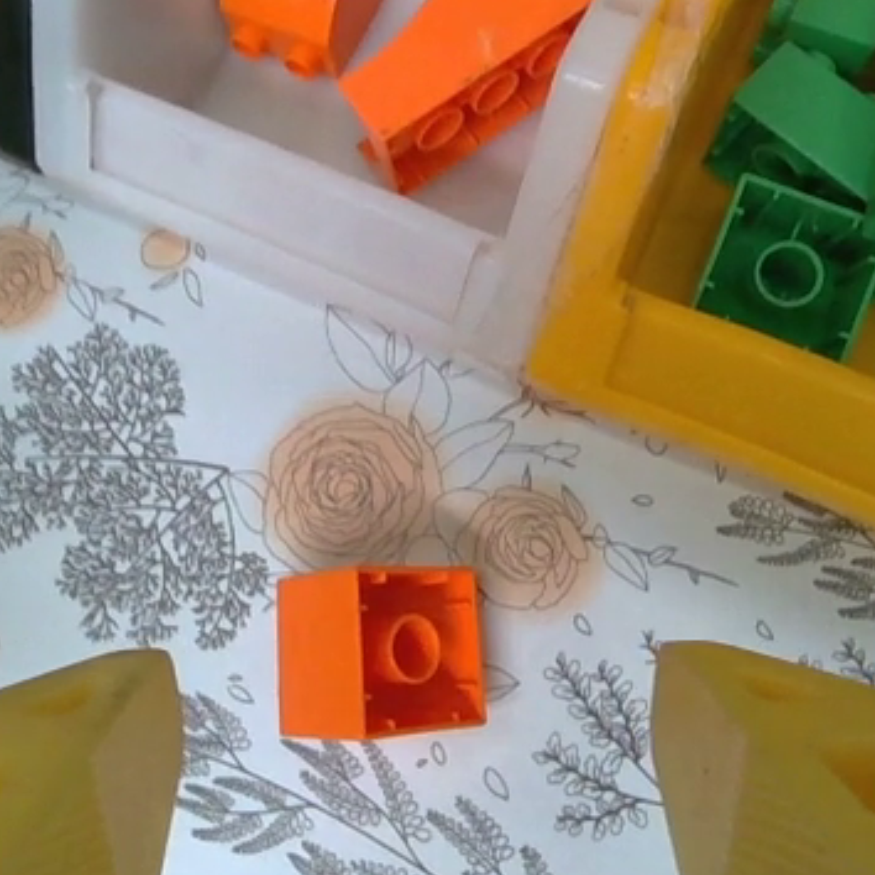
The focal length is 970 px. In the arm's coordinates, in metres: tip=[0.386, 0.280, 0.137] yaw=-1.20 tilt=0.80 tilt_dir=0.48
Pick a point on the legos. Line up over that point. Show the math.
Legos: at (379, 651)
Going straight down, the gripper lands at: (477, 687)
Gap right in the image ≈ -0.018 m
Gap up in the image ≈ 0.007 m
Image right, in the arm's axes = (cos(yaw), sin(yaw)) = (cos(-1.20), sin(-1.20)) = (0.362, -0.932)
Image up, in the arm's axes = (-sin(yaw), cos(yaw)) = (0.932, 0.362)
Move = gap right · image right + gap up · image up = -0.018 · (0.362, -0.932) + 0.007 · (0.932, 0.362) = (0.000, 0.019) m
Target = tip + move = (0.386, 0.280) + (0.000, 0.019) = (0.386, 0.299) m
Length of the move = √(0.000² + 0.019²) = 0.019 m
Lined up already (within 0.02 m)? 0.019 < 0.02, so yes
